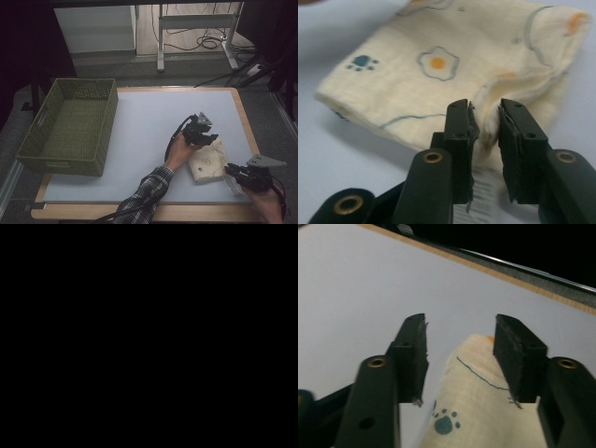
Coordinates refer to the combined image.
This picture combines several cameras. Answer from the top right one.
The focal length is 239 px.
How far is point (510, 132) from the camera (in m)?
0.08
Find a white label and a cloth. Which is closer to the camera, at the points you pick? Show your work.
White label: pixel (481, 204), depth ≈ 12.9 cm
Cloth: pixel (462, 67), depth ≈ 15.9 cm
Compare the depths: 12.9 < 15.9
Closer to the camera: white label
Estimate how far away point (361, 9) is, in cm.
26.0
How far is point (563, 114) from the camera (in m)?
0.16
